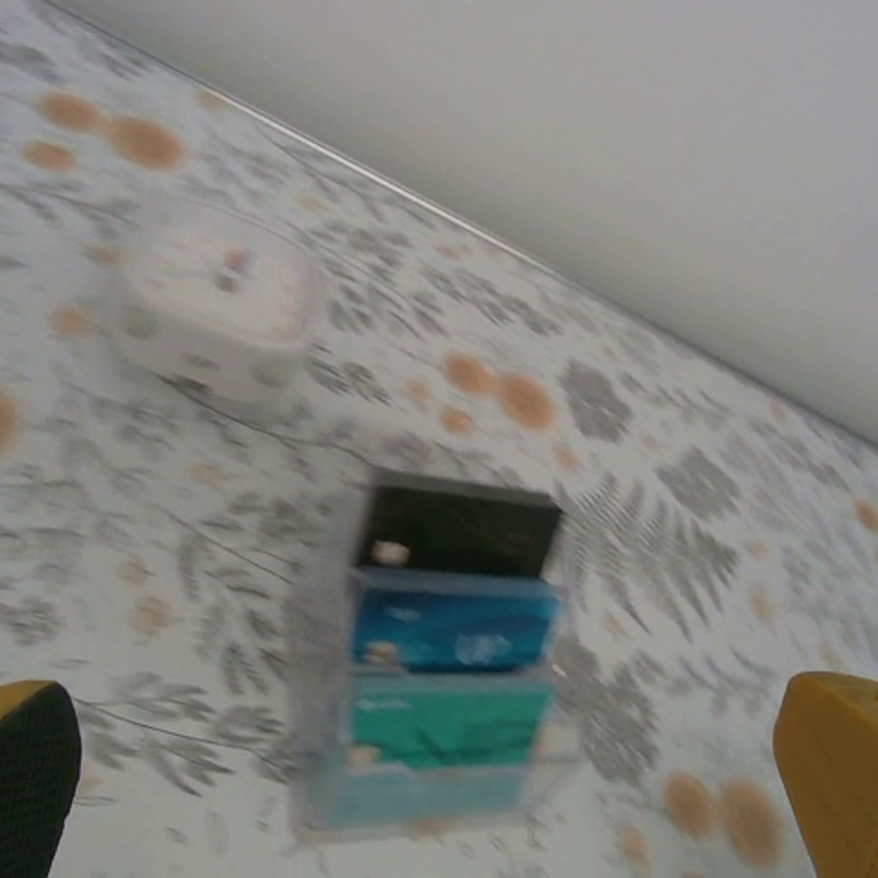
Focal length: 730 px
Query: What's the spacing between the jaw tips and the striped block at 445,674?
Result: 0.191 m
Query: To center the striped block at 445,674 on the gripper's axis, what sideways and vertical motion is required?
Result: right: 0.010 m; down: 0.127 m
